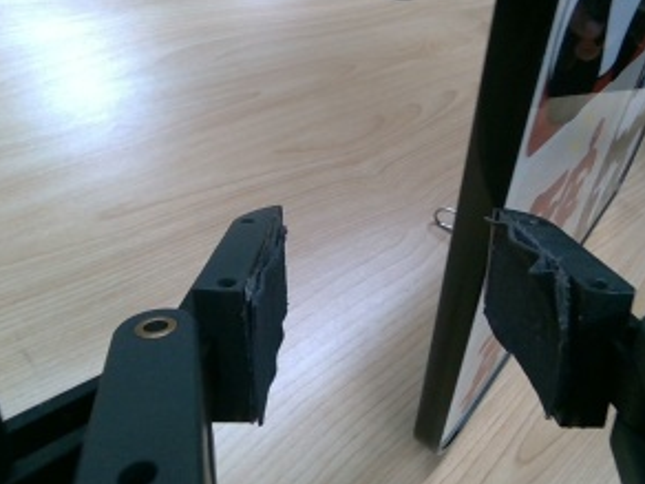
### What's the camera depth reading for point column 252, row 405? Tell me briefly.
Maybe 7.9 cm.

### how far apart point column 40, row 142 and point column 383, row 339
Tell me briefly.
Estimated: 22.5 cm.

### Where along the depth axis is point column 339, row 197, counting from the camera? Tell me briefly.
Roughly 30.7 cm.

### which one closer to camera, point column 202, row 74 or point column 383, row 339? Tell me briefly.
Point column 383, row 339.

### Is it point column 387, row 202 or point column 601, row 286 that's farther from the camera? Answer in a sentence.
The more distant is point column 387, row 202.

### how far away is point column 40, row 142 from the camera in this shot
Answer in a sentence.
That's 28.1 cm.

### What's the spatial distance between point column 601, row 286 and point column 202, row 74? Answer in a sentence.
I'd say 33.4 cm.

